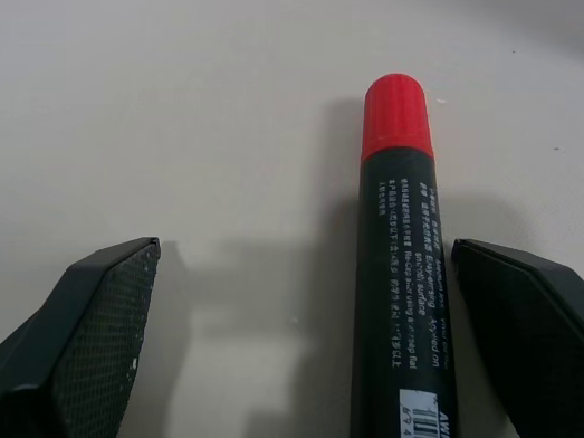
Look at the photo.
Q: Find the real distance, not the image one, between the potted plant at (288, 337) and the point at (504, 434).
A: Can't see any potted plant.
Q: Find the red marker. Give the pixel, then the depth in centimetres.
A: (400, 286), 8.1 centimeters
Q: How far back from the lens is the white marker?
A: White marker not found.
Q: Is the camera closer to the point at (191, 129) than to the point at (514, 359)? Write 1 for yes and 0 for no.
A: 0
